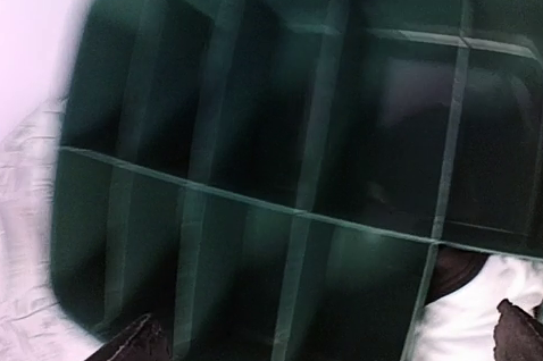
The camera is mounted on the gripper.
1. Side offset from my fingertips to the underwear seen at 472,347? In millimeters, please. No need to be exact.
right by 63 mm
2. Estimate the camera's range to the underwear seen at 472,347. In millimeters, please. No need to be exact.
146 mm
3. In the wrist camera, up or down from the end effector centerline, how far is the underwear seen at 472,347? In millimeters, please. No need to be exact.
down by 58 mm
